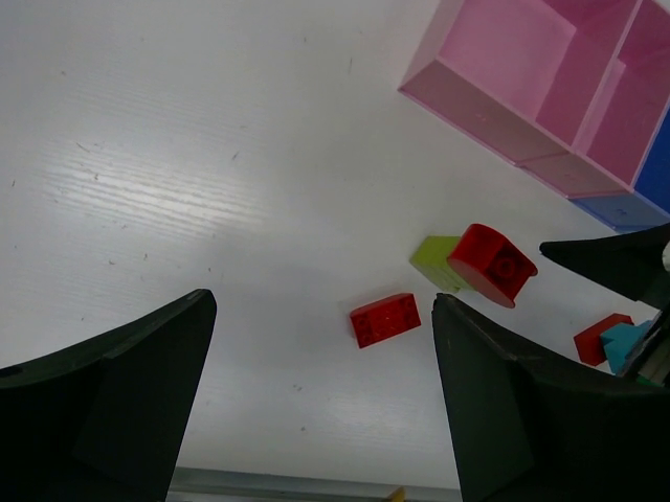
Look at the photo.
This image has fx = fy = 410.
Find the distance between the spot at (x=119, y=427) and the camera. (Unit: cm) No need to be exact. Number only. 9
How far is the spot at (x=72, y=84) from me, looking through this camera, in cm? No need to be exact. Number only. 31
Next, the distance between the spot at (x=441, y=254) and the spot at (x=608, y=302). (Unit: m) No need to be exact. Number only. 0.26
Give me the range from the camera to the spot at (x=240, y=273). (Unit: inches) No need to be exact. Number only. 14
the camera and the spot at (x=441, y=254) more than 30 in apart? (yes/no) No.
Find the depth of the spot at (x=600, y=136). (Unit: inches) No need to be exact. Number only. 17
